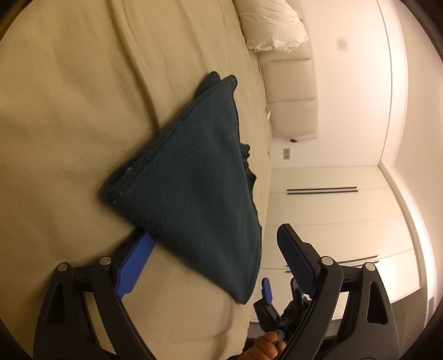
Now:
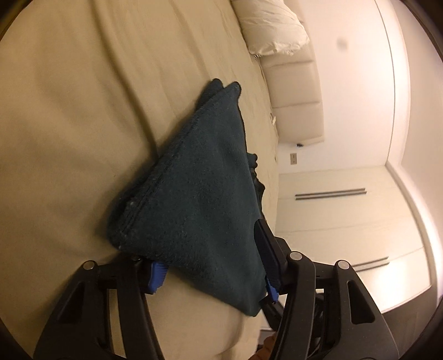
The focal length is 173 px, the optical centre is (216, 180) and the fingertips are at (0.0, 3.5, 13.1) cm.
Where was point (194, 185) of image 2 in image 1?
[187, 164]
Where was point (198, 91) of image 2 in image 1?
[197, 82]
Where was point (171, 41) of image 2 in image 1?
[175, 36]
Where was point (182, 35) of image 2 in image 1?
[185, 30]
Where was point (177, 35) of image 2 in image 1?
[180, 29]
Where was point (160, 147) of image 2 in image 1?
[161, 129]
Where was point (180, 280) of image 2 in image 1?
[172, 254]
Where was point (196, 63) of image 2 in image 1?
[196, 56]
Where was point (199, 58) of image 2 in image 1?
[199, 52]
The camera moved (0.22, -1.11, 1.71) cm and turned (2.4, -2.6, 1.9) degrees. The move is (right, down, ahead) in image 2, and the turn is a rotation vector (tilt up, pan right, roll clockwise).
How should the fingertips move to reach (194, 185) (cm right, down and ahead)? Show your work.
In image 1: (187, 164)
Lens distortion: small
Corrected for the turn = (187, 164) rotated by (-2.4, 2.6, -1.9) degrees = (195, 172)
Shift in y = 172 - 185 = -13 px
Pixels from centre = 172 - 180 = -8 px
Depth = (focal length · move down - pixels from centre · move ahead) / shift = (173 · (-1.11) - (-8) · 1.71) / (-13) = (-192.03 - (-13.68)) / (-13) = -178.35 / (-13) = 13.7 cm
Right of the camera = (x - centre x) · depth / focal length = (194 - 216) · 13.7 / 173 = -1.7 cm
Down from the camera = (y - centre y) · depth / focal length = (185 - 180) · 13.7 / 173 = 0.4 cm
Offset = (right, down, depth) - fingertips = (-1.7, 0.4, 13.7) - (0.0, 3.5, 13.1) = (-1.7, -3.1, 0.6) cm
Between the fingers? no
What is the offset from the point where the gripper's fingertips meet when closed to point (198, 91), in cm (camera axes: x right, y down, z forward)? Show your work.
In image 1: (197, 82)
Lens distortion: too large to triangulate
Depth by eye ≈ 20.8 cm
Right of the camera ≈ -2.4 cm
Down from the camera ≈ -12.0 cm
Offset = (right, down, depth) - fingertips = (-2.4, -12.0, 20.8) - (0.0, 3.5, 13.1) = (-2.4, -15.5, 7.7) cm
Between the fingers? no
